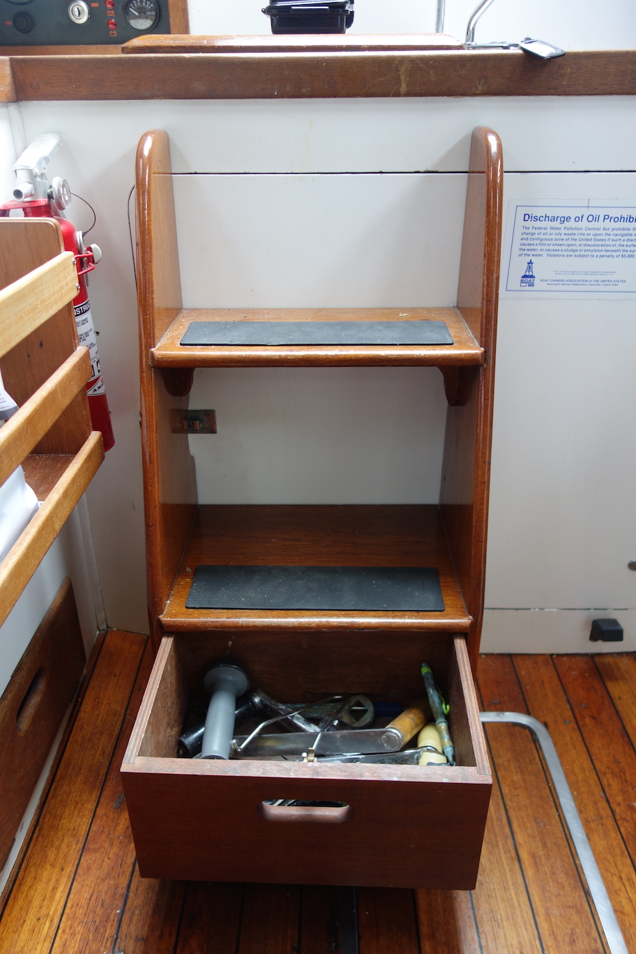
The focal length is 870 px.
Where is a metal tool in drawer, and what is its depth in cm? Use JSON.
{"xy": [335, 738], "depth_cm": 115.2}
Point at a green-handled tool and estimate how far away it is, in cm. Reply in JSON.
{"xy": [438, 713], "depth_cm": 115.3}
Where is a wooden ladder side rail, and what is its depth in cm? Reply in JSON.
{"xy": [474, 383], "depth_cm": 112.2}
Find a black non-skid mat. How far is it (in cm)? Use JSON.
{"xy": [316, 334], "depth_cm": 112.3}
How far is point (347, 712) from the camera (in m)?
1.248
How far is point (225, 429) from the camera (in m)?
1.347
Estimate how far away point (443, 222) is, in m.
1.196
